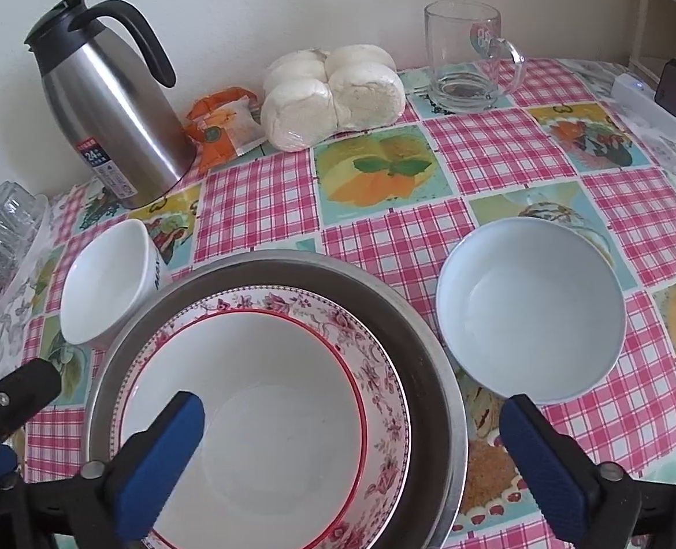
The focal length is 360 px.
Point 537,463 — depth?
about 7.3 cm

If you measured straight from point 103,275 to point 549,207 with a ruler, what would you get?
about 41.3 cm

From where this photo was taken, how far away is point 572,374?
about 15.6 cm

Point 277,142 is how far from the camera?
about 34.3 cm

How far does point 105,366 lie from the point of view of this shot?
about 20.2 cm

